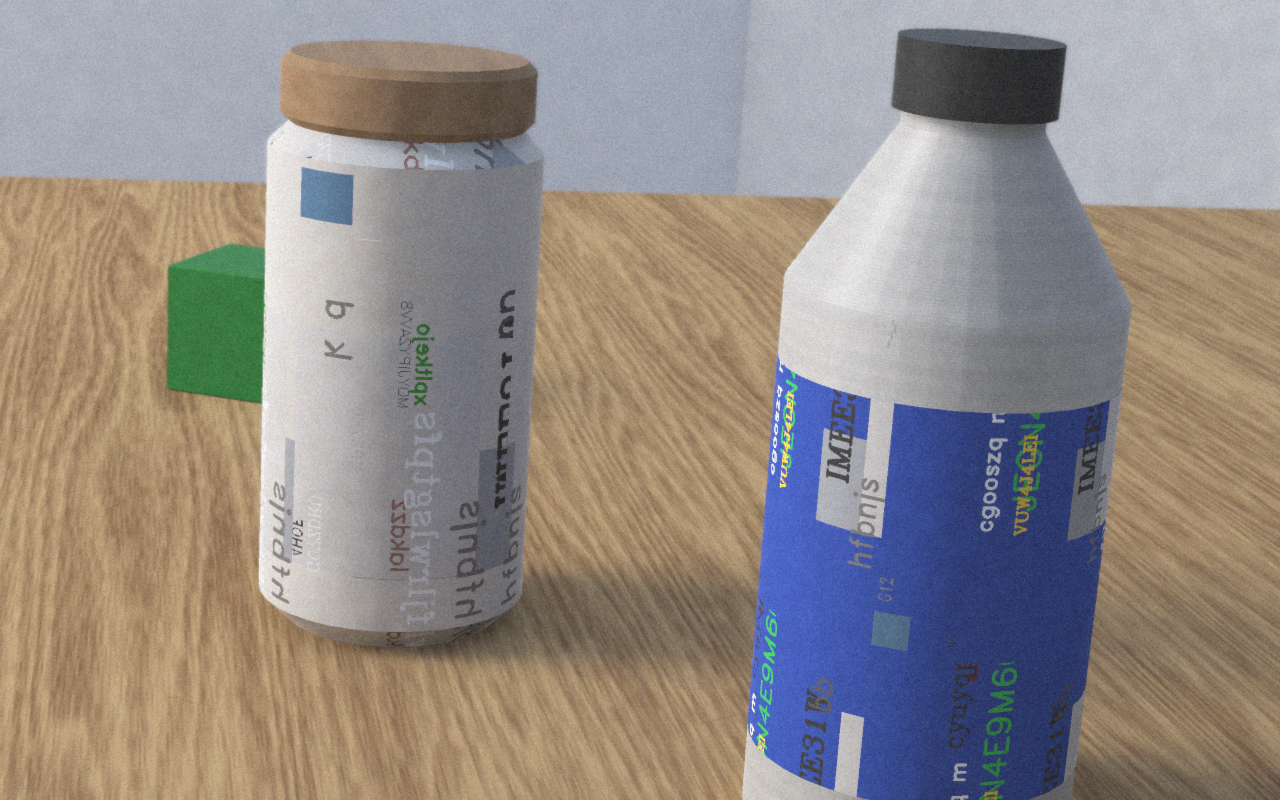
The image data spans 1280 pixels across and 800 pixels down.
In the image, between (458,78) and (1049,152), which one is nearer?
(1049,152)

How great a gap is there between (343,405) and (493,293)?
1.58 inches

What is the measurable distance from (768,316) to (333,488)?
379 mm

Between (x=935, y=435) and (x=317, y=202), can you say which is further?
(x=317, y=202)

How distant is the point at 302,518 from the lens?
0.500m

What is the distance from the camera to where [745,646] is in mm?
522

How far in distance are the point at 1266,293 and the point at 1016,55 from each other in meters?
0.596

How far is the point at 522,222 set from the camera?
1.617 feet

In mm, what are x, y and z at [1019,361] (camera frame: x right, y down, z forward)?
(65, -7, 389)

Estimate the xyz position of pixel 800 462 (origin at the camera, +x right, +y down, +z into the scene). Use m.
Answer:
(0.029, 0.011, 0.409)

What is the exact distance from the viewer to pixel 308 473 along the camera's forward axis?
49.6cm

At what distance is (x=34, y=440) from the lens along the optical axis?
2.106 feet

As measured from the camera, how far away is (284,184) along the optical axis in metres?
0.487

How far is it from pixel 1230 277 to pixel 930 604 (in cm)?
62.3

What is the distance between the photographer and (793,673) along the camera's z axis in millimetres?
417

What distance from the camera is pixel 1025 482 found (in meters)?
0.396
